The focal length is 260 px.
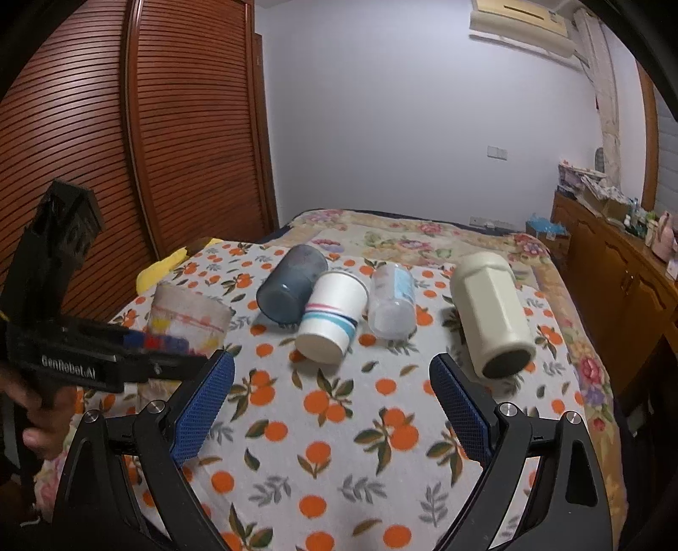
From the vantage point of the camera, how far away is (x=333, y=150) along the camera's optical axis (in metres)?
2.05

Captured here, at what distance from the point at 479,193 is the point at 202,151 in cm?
199.6

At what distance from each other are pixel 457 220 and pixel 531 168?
2.781 ft

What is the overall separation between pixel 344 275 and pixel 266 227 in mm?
1242

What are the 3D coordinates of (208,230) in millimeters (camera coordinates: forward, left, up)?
(1016, 531, 218)

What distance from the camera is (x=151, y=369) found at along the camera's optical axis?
11.4 centimetres

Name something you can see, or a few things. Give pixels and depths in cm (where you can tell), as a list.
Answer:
- white striped paper cup (333, 318): 25.5 cm
- dark blue cup (293, 289): 30.2 cm
- cream cup (492, 313): 22.5 cm
- wooden slatted wardrobe (126, 148): 57.2 cm
- clear plastic cup (392, 304)
- floral blanket (403, 241): 116.5 cm

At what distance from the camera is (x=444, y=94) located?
148.2cm

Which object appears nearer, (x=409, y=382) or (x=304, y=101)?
(x=409, y=382)

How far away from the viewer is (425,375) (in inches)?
9.82

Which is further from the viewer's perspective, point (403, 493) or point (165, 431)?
point (403, 493)

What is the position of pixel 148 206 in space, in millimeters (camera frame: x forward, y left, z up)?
(700, 625, 255)

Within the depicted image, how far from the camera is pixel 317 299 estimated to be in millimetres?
276

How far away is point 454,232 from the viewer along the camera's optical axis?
124.1cm

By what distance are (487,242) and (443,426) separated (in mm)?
1207

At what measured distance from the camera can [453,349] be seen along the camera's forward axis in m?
0.28

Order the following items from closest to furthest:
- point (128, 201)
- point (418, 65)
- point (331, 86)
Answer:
1. point (128, 201)
2. point (418, 65)
3. point (331, 86)

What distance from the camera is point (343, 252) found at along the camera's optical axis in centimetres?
107.3
